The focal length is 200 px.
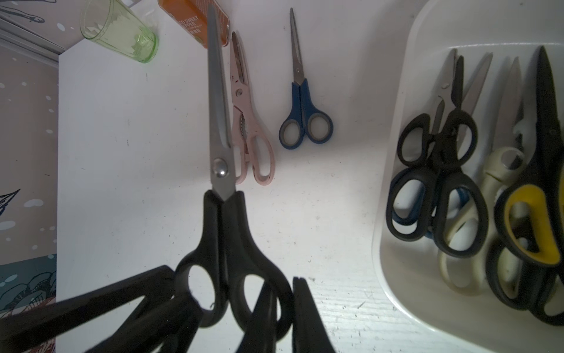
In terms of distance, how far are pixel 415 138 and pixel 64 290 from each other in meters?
0.66

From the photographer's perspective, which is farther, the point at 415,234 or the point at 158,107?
the point at 158,107

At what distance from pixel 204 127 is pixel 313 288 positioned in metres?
0.25

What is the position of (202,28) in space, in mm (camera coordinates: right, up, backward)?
(-106, 182, -264)

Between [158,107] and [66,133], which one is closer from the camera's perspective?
[158,107]

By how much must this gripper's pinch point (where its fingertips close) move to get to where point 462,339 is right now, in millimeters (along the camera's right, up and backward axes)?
(120, -51, -36)

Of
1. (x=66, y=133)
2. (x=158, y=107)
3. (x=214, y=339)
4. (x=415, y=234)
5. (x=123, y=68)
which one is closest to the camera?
(x=415, y=234)

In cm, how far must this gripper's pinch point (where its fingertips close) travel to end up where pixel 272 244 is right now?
15.8

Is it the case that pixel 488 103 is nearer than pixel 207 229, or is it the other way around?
pixel 207 229

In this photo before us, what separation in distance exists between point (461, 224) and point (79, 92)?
67.8 centimetres

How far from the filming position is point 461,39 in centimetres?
19.0

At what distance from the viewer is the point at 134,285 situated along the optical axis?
3.37 inches

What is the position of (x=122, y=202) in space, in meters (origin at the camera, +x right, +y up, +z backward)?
(-0.285, -0.045, -0.353)

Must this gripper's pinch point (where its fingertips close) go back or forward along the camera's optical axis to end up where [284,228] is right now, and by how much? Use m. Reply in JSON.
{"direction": "forward", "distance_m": 0.151}

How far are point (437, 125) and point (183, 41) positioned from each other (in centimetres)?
37.9

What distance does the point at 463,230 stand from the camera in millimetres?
180

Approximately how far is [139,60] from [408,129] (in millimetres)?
435

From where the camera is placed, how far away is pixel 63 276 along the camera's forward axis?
40.0cm

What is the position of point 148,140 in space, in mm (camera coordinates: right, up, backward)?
(-228, 56, -340)

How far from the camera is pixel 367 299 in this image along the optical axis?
21.0cm

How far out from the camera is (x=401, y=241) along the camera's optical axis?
201 mm

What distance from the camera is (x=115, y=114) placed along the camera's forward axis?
37.7cm

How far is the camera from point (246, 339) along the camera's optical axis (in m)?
0.06

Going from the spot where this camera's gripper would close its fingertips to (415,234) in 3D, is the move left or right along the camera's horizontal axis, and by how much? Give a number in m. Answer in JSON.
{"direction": "right", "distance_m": 0.118}

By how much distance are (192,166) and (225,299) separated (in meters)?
0.26

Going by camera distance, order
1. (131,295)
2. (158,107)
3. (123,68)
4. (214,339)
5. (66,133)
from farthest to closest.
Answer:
(66,133) > (123,68) > (158,107) > (214,339) > (131,295)

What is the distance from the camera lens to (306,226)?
237 millimetres
